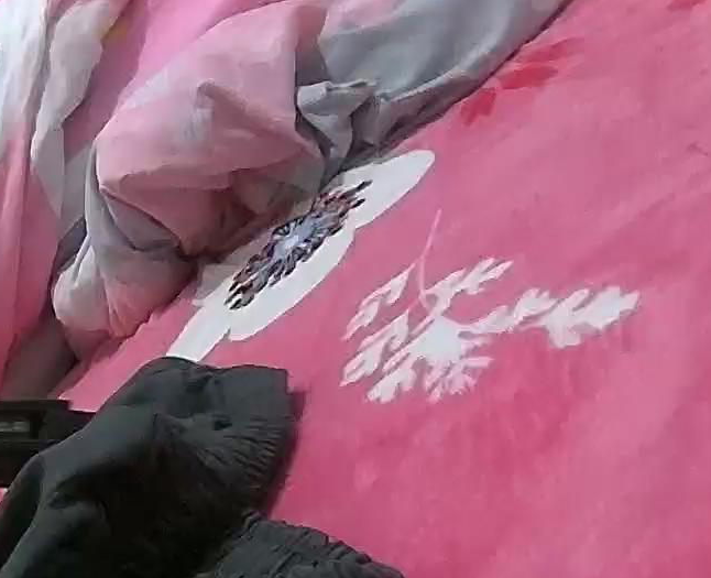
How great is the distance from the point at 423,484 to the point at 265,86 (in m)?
0.469

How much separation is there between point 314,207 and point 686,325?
0.461m

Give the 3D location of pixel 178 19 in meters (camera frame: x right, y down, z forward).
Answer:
(-0.175, -0.285, 0.806)

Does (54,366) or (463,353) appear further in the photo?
(54,366)

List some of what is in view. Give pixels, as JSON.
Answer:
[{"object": "dark grey garment", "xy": [163, 551]}]

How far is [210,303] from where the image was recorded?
24.51 inches

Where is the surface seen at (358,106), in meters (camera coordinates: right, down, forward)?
(0.003, -0.141, 0.619)

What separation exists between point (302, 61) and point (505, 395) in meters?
0.480

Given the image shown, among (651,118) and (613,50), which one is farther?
(613,50)

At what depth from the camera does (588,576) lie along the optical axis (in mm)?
138

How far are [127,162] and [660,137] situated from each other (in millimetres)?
414

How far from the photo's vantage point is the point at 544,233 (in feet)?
1.002

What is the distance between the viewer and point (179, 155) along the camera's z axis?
1.984ft

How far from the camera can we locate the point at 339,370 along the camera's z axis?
32.3cm

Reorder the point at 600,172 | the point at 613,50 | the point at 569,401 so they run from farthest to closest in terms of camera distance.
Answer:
the point at 613,50 > the point at 600,172 > the point at 569,401

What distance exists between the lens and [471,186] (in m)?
0.436

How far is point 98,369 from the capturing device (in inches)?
29.12

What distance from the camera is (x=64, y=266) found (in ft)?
2.537
